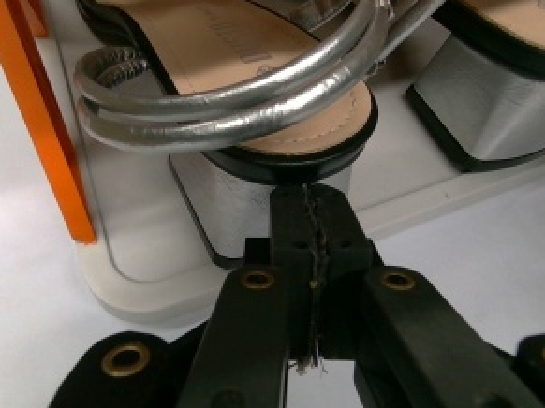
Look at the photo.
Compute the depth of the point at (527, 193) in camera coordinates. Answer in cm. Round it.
Roughly 18 cm from the viewpoint.

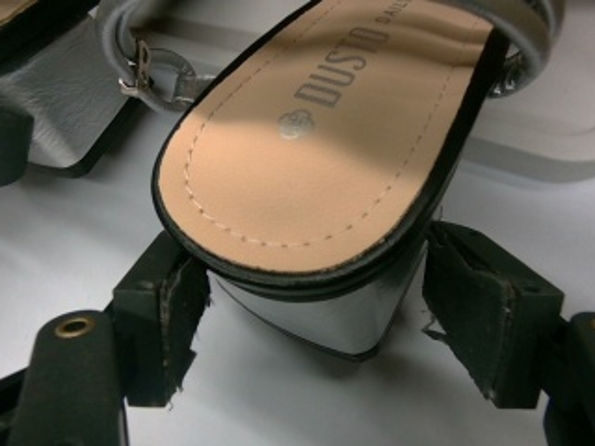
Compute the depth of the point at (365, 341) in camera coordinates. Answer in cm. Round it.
Roughly 9 cm from the viewpoint.

